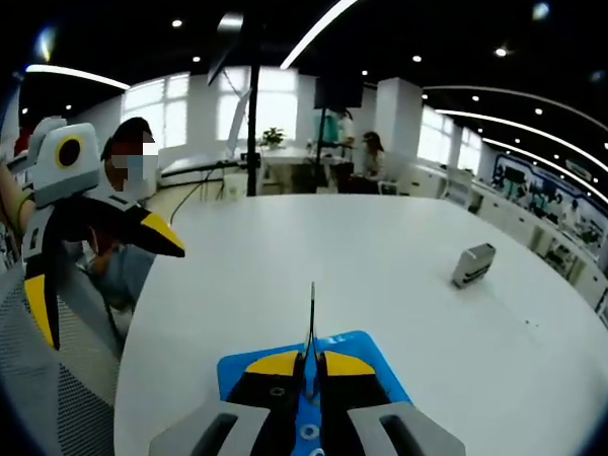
the camera and point (307, 89) more than 710 centimetres apart?
No
In this picture, how far from the camera is point (447, 225)? Measure in cm. Don't use digits.
Fifty-eight centimetres
How far off is point (367, 90) from whoever took this picture? Measure in cm. Don't use digits.
Three hundred eighty-four centimetres
How far does the camera sit from point (461, 292)? Measure in cm. Don't use digits.
Twenty-eight centimetres
distance from camera to point (408, 332)? Measure in cm. Don't use digits.
Twenty-one centimetres
Point (286, 158) from point (408, 332), distance? Measure in cm. Don't use digits.
One hundred ninety-seven centimetres
From the camera, how far is point (286, 158)? Measure in cm. Don't use digits.
One hundred ninety-nine centimetres
